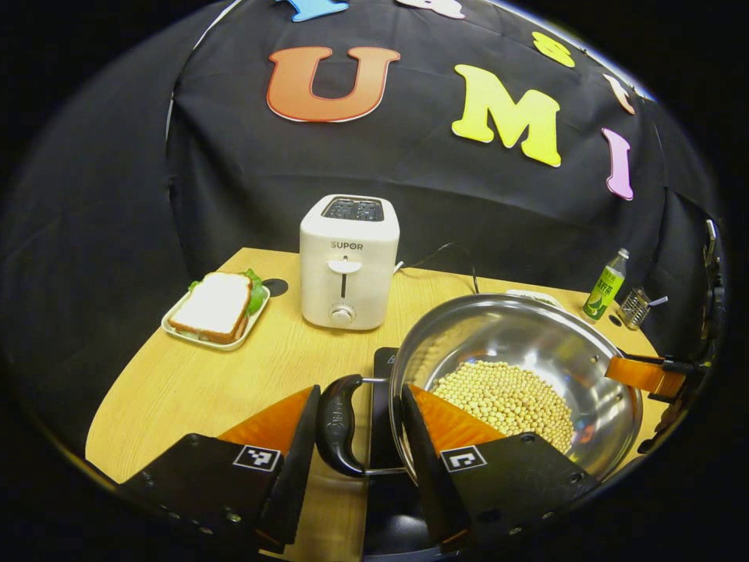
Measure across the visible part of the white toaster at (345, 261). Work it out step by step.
Real size ≈ 10.8 cm
Opposite edges: (301, 258), (394, 266)
Size in pixels = √((394 − 301)² + (266 − 258)²) = 93 px
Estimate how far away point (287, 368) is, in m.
0.268
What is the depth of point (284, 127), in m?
0.421
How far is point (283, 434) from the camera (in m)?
0.088
